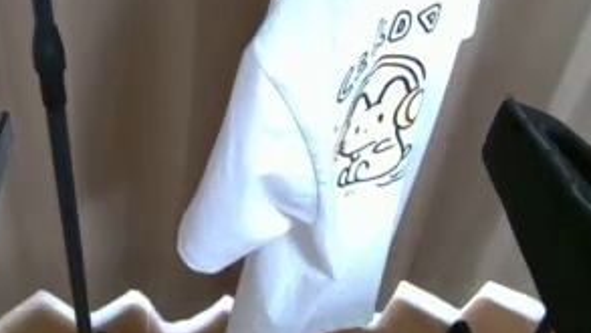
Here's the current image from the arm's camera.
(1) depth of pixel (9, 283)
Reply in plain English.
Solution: 4.3 ft, roughly.
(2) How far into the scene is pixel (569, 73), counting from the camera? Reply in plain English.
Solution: It's roughly 3.6 ft from the lens.
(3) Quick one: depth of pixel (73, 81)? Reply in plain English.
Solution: 3.2 ft.
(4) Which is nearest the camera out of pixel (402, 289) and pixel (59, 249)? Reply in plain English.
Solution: Closer: pixel (59, 249)
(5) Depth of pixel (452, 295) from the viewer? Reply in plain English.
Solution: 4.9 ft from the camera.
